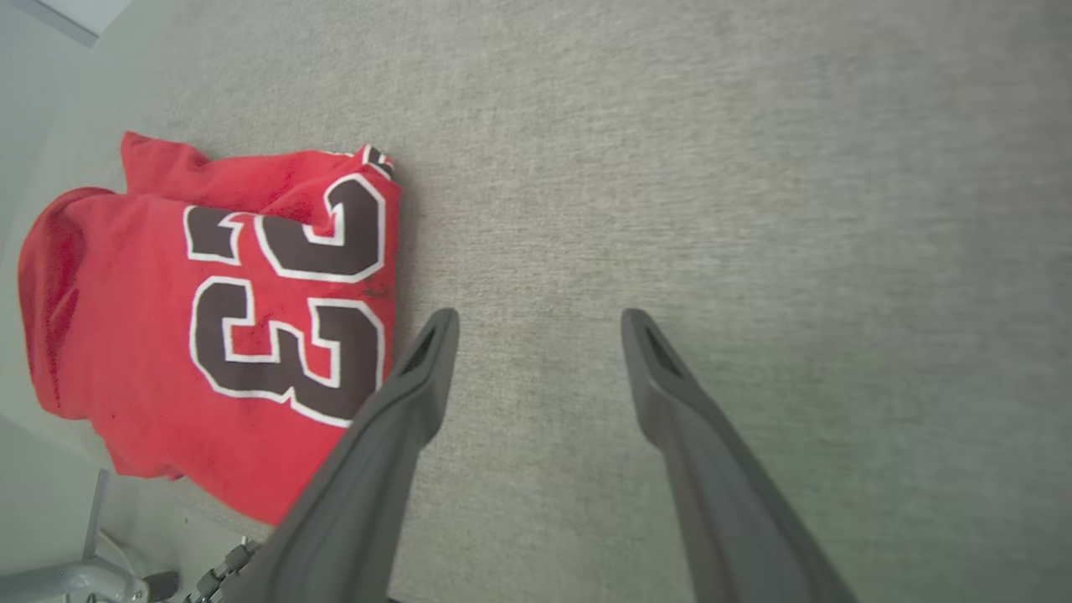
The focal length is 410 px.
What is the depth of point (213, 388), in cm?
15.4
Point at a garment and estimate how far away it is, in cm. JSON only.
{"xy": [206, 281], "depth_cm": 14.9}
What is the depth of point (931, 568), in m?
0.09
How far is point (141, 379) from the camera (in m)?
0.18
